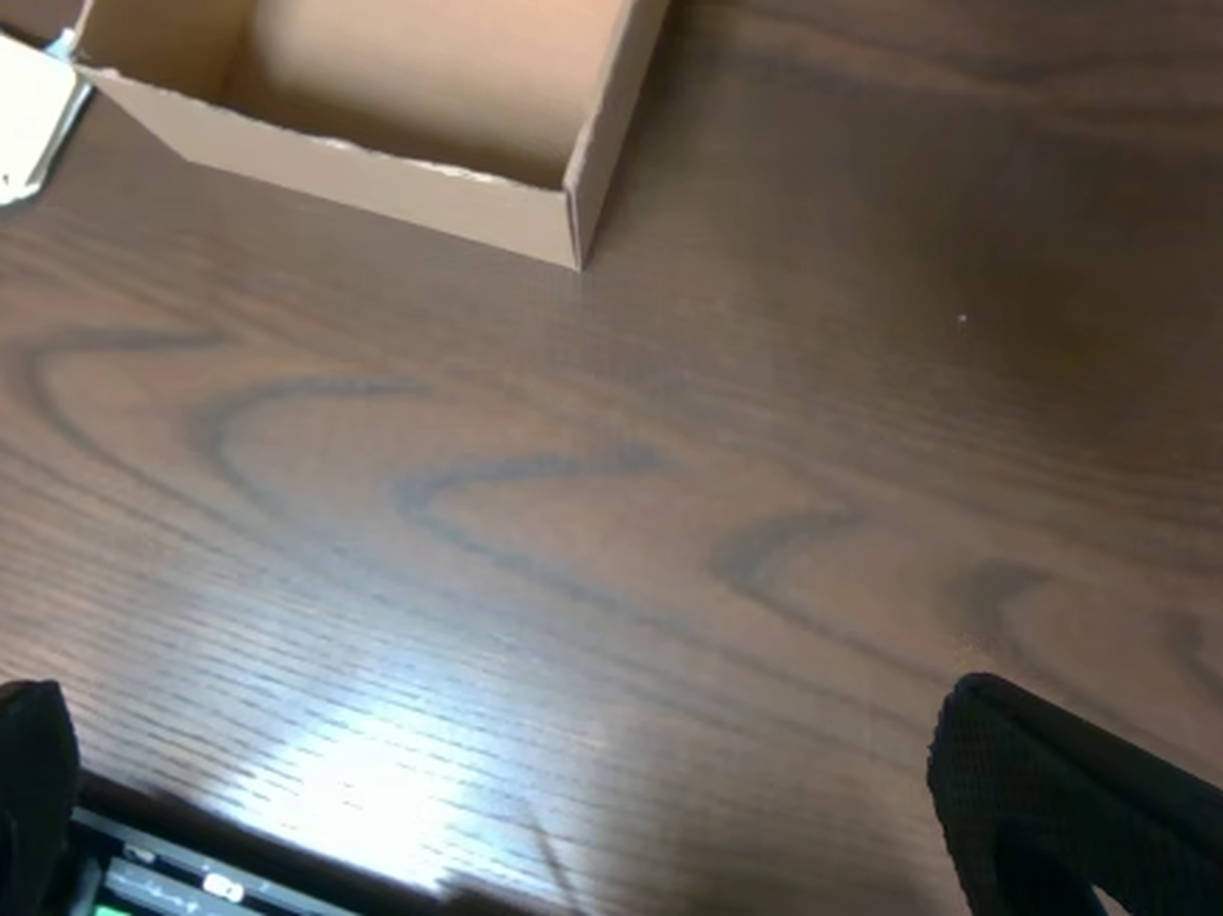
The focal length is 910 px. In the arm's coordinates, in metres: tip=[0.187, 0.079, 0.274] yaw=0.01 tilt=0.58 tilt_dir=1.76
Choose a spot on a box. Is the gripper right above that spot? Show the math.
Box: pixel (383, 60)
Going straight down, the gripper lands at: (582, 593)
Gap right in the picture ~ -0.088 m
Gap up in the picture ~ 0.238 m
Picture right, in the arm's axes = (cos(yaw), sin(yaw)) = (cos(0.01), sin(0.01)) = (1.000, 0.010)
Picture up, in the arm's axes = (-sin(yaw), cos(yaw)) = (-0.010, 1.000)
Move = gap right * picture right + gap up * picture up = -0.088 * (1.000, 0.010) + 0.238 * (-0.010, 1.000) = (-0.090, 0.237) m
Target = tip + move = (0.187, 0.079) + (-0.090, 0.237) = (0.097, 0.316) m
Length of the move = sqrt((-0.090)**2 + 0.237**2) = 0.254 m
Lined up (within 0.02 m)? 0.254 >= 0.02, so no
